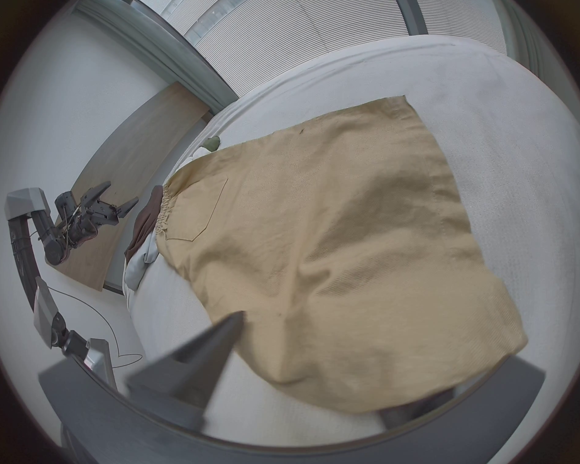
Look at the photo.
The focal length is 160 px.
> Please tell me the depth of the spot at pixel (x=282, y=112) as seen from the camera. (Unit: centimeters) Roughly is fine. Answer in a sentence.
In camera coordinates, the spot at pixel (x=282, y=112) has a depth of 30 cm.
> the spot at pixel (x=374, y=99) or the spot at pixel (x=274, y=122) nearer to camera
Answer in a sentence.
Between the spot at pixel (x=374, y=99) and the spot at pixel (x=274, y=122), the lens is nearest to the spot at pixel (x=374, y=99).
> What's the depth to the spot at pixel (x=320, y=206) in centimeters? Roughly is fine. Answer in a sentence.
The spot at pixel (x=320, y=206) appears at a camera distance of 12 cm.
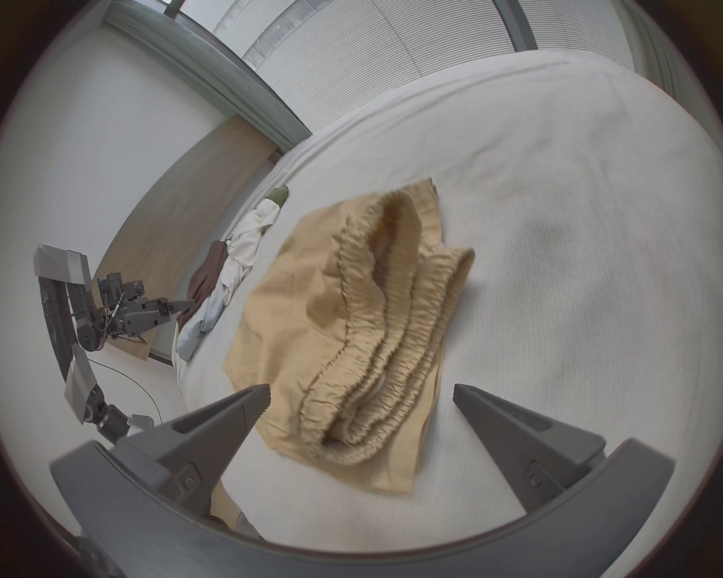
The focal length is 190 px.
> Please tell me the depth of the spot at pixel (x=354, y=457) as seen from the camera. (Unit: centimeters) Roughly is fine. Answer in a sentence.
In camera coordinates, the spot at pixel (x=354, y=457) has a depth of 8 cm.
> the spot at pixel (x=452, y=128) or the spot at pixel (x=214, y=321) nearer to camera
Answer in a sentence.
Between the spot at pixel (x=452, y=128) and the spot at pixel (x=214, y=321), the lens is nearest to the spot at pixel (x=452, y=128).
> What's the depth to the spot at pixel (x=295, y=272) in centimeters? Roughly is fine. Answer in a sentence.
The spot at pixel (x=295, y=272) appears at a camera distance of 20 cm.
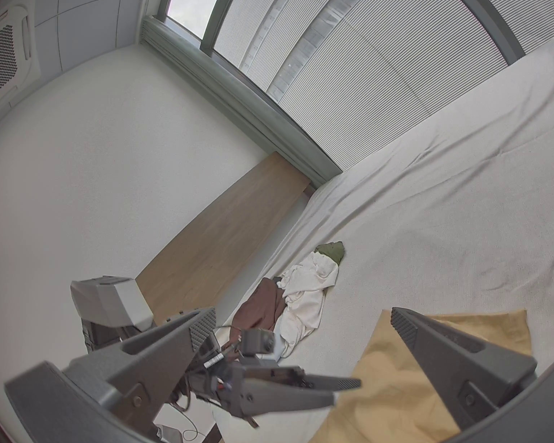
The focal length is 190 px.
> Please tell me the depth of the spot at pixel (x=356, y=311) as seen from the camera. (Unit: centimeters) Roughly is fine. Answer in a sentence.
In camera coordinates, the spot at pixel (x=356, y=311) has a depth of 33 cm.
> the spot at pixel (x=407, y=71) or the spot at pixel (x=157, y=78) nearer to camera
Answer in a sentence.
Between the spot at pixel (x=407, y=71) and the spot at pixel (x=157, y=78), the lens is nearest to the spot at pixel (x=407, y=71).
> What's the depth to the spot at pixel (x=186, y=271) in centimeters? Roughly is fine. Answer in a sentence.
The spot at pixel (x=186, y=271) appears at a camera distance of 93 cm.
